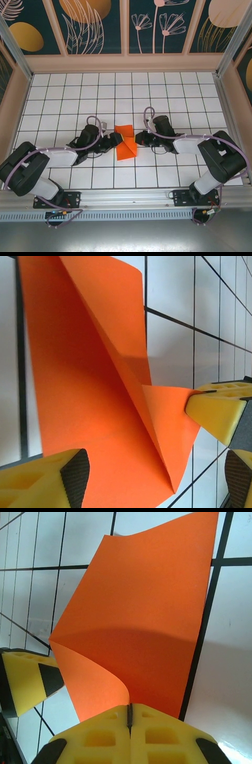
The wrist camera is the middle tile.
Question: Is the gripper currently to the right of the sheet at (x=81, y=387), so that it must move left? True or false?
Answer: true

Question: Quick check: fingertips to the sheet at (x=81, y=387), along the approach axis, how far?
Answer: roughly 0.045 metres

